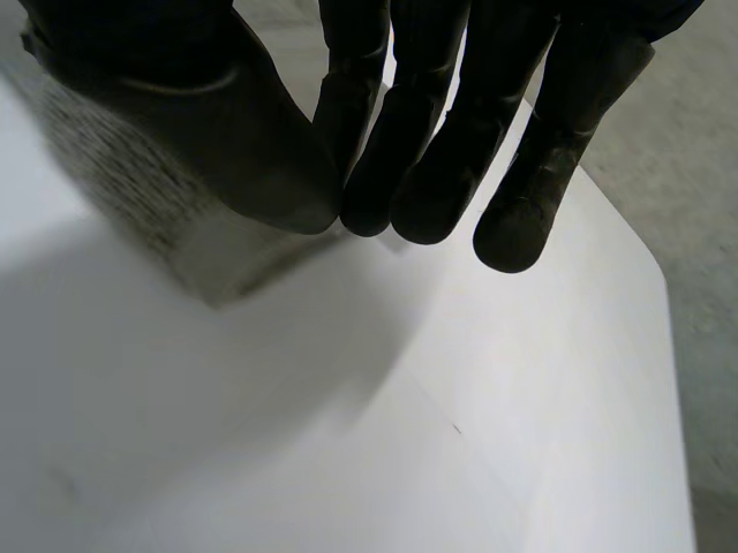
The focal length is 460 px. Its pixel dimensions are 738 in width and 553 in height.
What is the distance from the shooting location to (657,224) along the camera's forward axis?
51.9 centimetres

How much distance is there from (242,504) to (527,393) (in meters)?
0.154

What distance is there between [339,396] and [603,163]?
0.529m

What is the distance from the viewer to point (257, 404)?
0.130 meters

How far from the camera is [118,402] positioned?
107mm

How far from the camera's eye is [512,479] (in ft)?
0.613

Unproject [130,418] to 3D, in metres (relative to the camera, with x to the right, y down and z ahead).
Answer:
(-0.056, 0.035, 0.107)

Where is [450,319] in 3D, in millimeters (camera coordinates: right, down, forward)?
(39, 22, 211)

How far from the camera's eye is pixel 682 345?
544 mm

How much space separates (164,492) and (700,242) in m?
0.580

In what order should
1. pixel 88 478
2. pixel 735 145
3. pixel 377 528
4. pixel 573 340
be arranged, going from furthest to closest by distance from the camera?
pixel 735 145
pixel 573 340
pixel 377 528
pixel 88 478

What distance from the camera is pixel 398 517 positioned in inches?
5.62

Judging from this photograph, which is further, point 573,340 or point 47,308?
point 573,340

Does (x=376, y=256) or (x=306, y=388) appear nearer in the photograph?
(x=306, y=388)

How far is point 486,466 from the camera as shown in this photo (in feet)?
0.590

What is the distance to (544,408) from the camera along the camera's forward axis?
0.226 m

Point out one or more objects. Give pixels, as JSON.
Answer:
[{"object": "towel", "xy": [174, 220]}]

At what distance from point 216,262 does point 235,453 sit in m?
0.056
